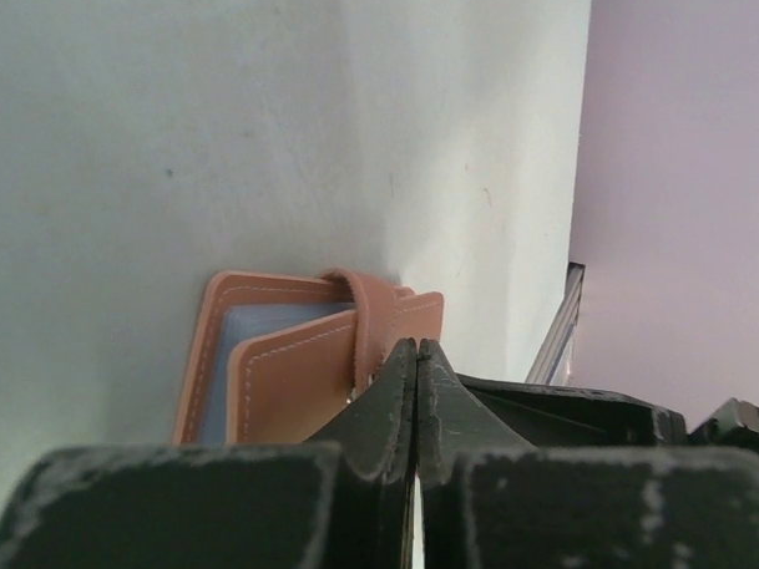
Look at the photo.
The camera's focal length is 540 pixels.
Question: can u tell if the card holder @ (297, 335) is left or right of gripper
Reply in plain English.
Answer: Left, I think.

